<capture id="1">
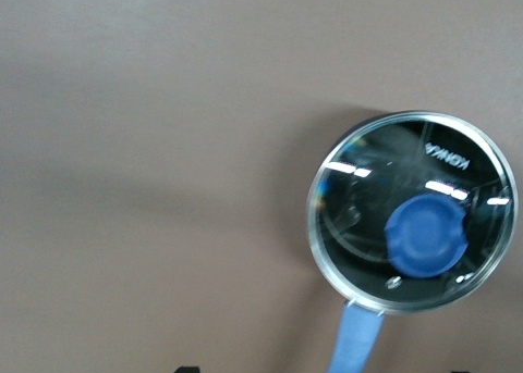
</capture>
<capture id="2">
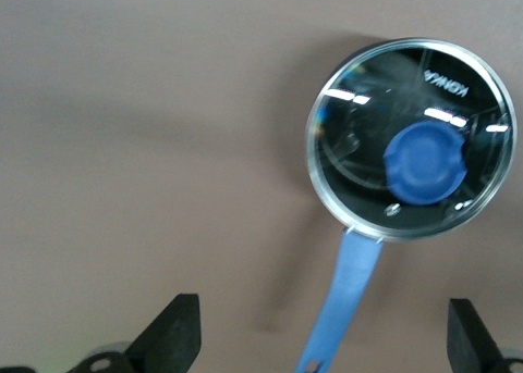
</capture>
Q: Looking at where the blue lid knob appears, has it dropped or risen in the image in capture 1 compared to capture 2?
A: dropped
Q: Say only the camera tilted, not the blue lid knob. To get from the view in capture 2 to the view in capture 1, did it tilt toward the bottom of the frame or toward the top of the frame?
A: toward the top of the frame
